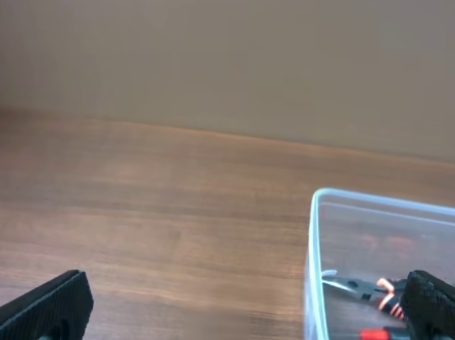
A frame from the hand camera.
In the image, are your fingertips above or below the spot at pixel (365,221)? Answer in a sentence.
In the image, the fingertips are below the spot at pixel (365,221).
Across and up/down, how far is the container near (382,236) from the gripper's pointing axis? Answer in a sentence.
It's 0.151 meters to the right and 0.162 meters down in the gripper's frame.
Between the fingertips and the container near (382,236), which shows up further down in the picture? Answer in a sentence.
The fingertips are further down in the picture.
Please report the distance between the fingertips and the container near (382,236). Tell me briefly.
Approximately 0.322 meters.
